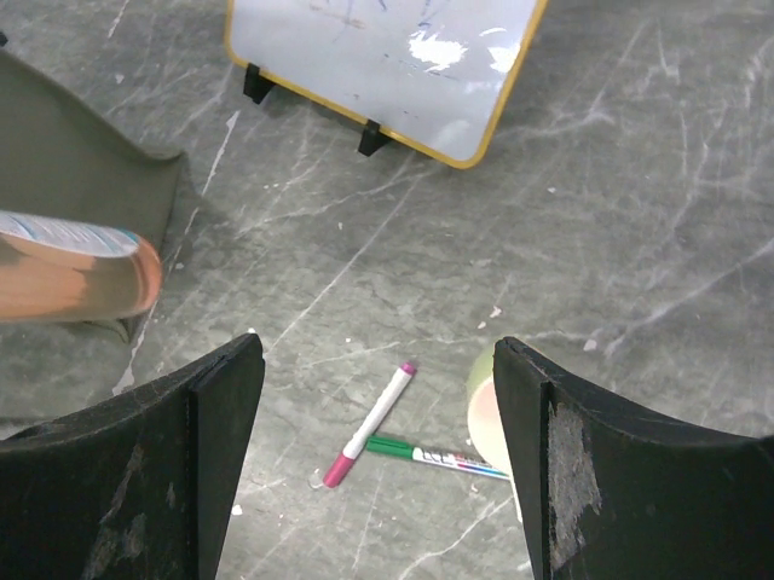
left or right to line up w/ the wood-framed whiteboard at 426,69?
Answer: Right
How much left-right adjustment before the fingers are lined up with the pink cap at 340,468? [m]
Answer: 0.043 m to the left
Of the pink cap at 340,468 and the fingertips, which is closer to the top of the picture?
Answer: The fingertips
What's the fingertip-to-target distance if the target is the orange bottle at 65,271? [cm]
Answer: Roughly 18.8 cm
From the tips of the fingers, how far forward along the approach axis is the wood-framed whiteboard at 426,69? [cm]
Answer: Roughly 30.5 cm
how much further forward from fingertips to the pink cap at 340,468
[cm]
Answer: Roughly 5.2 cm
